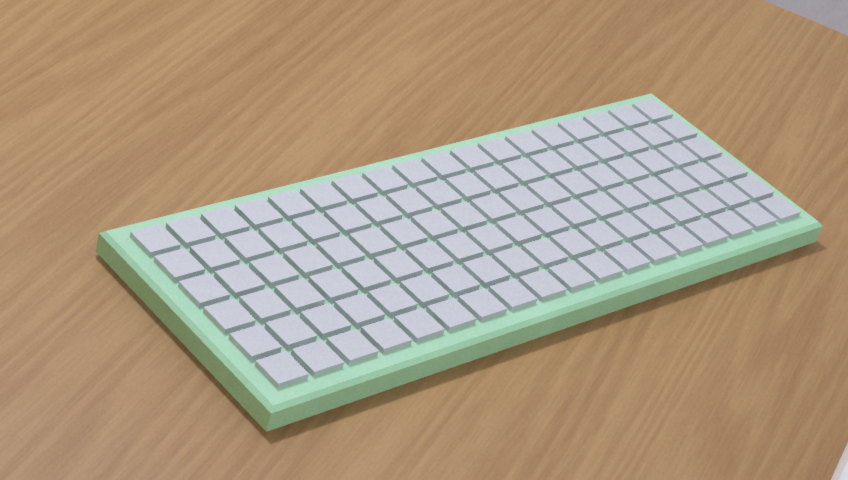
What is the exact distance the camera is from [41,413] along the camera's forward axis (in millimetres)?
812

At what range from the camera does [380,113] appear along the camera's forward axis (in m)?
1.061

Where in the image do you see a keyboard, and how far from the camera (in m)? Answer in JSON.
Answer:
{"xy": [448, 253], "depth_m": 0.945}

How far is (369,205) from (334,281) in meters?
0.067

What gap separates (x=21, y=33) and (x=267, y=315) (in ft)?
0.846

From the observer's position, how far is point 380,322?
0.886m

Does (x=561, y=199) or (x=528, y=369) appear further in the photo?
(x=561, y=199)

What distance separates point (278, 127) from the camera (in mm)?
1026

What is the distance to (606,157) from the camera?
3.433ft

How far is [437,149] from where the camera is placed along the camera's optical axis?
1019mm

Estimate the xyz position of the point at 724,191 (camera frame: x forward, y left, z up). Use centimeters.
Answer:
(104.7, -15.4, 2.5)

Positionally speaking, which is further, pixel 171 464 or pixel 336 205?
pixel 336 205

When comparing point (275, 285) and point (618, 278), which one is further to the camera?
point (618, 278)

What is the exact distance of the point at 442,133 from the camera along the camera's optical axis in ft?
3.477

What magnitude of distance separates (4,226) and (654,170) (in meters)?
0.337

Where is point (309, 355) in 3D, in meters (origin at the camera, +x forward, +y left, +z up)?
(0.855, 0.048, -0.048)

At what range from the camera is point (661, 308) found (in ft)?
3.207

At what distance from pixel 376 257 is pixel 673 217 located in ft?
0.567
